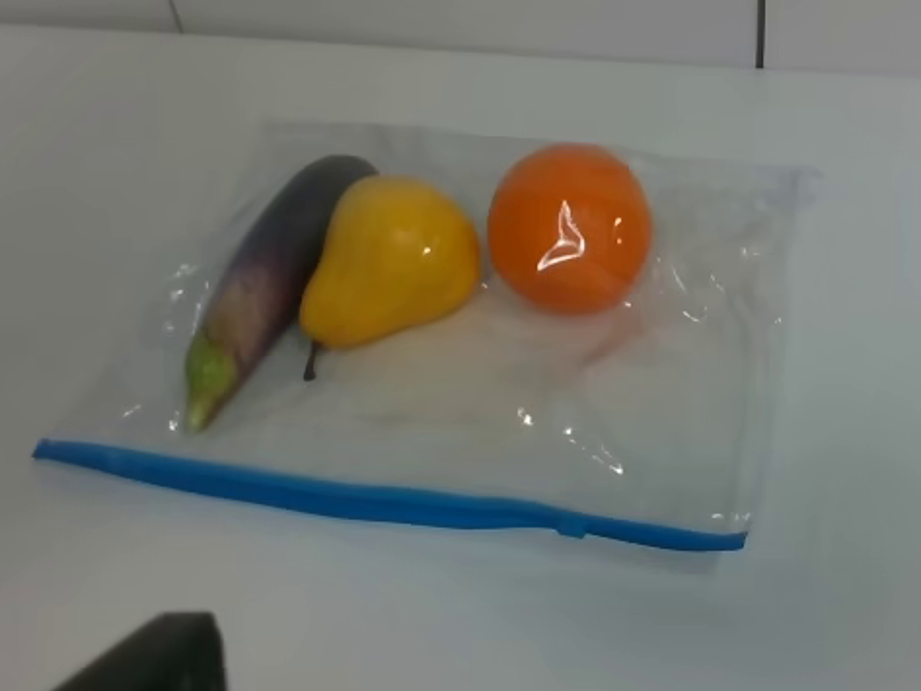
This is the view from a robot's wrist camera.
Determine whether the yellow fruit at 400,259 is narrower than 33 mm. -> no
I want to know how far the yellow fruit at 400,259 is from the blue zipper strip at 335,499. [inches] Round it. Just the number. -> 4
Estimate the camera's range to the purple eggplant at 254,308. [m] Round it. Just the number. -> 0.52
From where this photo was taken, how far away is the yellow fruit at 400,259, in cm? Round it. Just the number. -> 53
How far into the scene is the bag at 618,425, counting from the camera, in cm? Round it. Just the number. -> 51
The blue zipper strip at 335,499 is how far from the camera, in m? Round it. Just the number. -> 0.49
